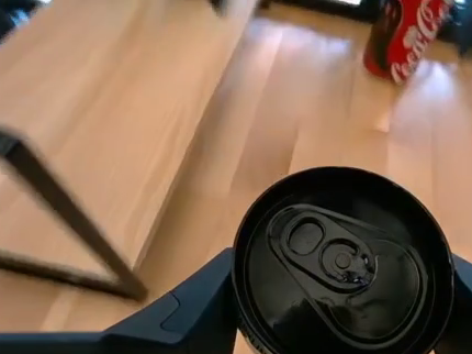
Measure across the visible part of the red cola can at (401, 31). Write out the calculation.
True size ≈ 6.0 cm
Endpoints: (375, 22), (429, 42)
Apparent size = √((429 - 375)² + (42 - 22)²) = 58 px
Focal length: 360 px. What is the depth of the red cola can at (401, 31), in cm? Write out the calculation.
Distance from the camera = focal length × true size / apparent size = 360 × 6.0 / 58 = 37.2 cm
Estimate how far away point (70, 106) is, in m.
0.289
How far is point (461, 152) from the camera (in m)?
0.371
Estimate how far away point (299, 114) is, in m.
0.373
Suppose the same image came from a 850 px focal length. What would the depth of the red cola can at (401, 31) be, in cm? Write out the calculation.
Distance from the camera = focal length × true size / apparent size = 850 × 6.0 / 58 = 87.9 cm
